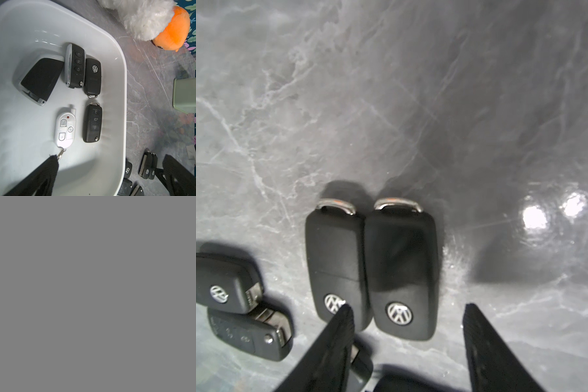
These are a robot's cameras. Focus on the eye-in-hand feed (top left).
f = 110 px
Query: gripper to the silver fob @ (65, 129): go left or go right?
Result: left
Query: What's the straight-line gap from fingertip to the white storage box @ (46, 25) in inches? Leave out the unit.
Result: 6
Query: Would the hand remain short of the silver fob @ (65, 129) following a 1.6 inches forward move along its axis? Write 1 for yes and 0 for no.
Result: 1
